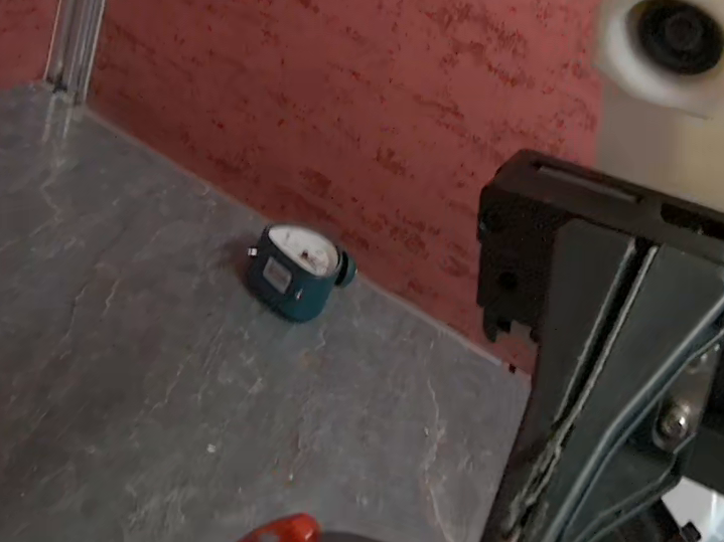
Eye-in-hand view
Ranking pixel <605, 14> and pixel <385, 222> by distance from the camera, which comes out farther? That would be pixel <385, 222>.
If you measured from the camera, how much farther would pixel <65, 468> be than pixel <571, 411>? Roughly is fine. Around 0.41 metres, I think.
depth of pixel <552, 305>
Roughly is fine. Somewhere near 0.16 metres.
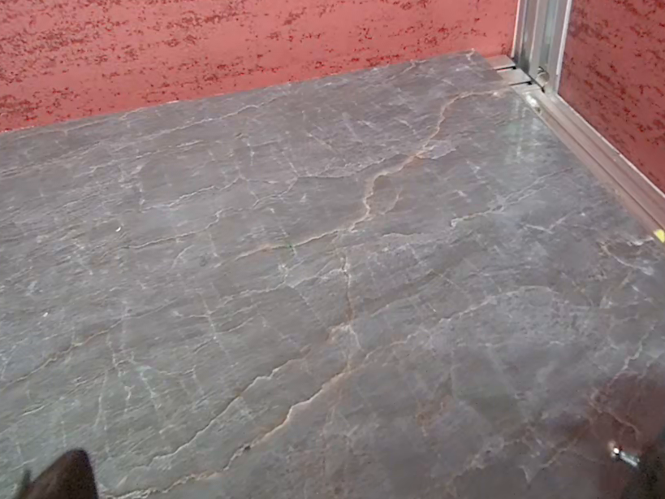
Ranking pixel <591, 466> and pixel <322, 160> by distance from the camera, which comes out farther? That would be pixel <322, 160>.
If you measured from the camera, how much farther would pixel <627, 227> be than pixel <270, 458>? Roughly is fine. Around 0.07 metres, I think.
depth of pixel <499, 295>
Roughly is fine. Somewhere near 0.28 metres.
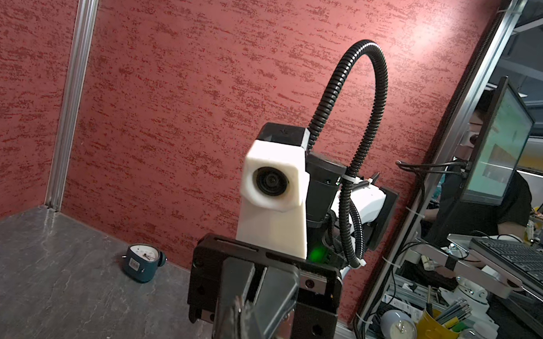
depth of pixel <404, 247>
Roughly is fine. Somewhere near 0.77 metres.
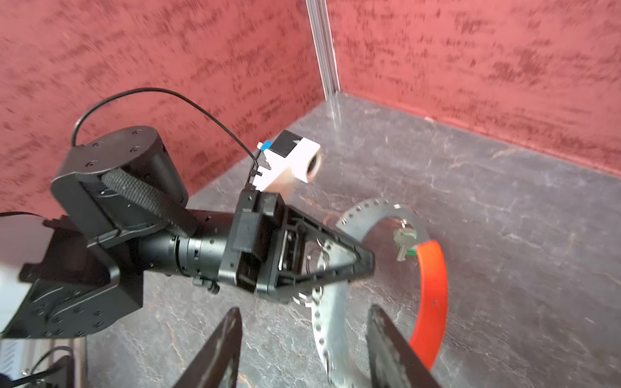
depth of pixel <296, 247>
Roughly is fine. Somewhere near 0.20 metres.
